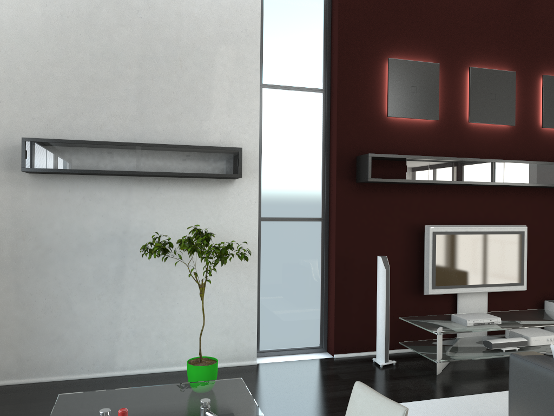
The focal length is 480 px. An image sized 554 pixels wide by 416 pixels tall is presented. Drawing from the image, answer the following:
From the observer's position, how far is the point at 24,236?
4.54m

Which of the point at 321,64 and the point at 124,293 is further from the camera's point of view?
the point at 321,64

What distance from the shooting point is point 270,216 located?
5433mm

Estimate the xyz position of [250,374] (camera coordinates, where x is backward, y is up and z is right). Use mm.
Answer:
(-4835, -1677, -270)

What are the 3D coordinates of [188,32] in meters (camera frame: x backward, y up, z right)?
(-4.95, 1.81, -0.92)

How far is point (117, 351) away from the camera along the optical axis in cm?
478

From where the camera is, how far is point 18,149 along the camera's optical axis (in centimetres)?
452

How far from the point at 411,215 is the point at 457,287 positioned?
100 cm

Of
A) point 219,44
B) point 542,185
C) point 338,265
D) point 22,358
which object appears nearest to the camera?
point 22,358

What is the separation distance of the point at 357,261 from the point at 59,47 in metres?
3.82

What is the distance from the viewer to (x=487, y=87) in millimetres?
5915

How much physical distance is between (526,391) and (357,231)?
2.55 metres

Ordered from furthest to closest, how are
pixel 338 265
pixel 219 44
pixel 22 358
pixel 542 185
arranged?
pixel 542 185, pixel 338 265, pixel 219 44, pixel 22 358

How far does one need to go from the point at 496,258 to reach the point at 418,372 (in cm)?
181

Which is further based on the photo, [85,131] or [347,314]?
[347,314]

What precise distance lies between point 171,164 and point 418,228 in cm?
299

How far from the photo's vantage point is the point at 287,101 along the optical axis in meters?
5.48

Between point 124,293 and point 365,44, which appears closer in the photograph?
point 124,293

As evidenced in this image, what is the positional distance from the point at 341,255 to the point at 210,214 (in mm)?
1555

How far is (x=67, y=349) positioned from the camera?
4653mm

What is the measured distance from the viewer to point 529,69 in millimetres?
6157

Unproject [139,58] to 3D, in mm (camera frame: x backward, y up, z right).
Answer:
(-4824, 1504, -1379)

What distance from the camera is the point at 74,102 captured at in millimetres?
4658
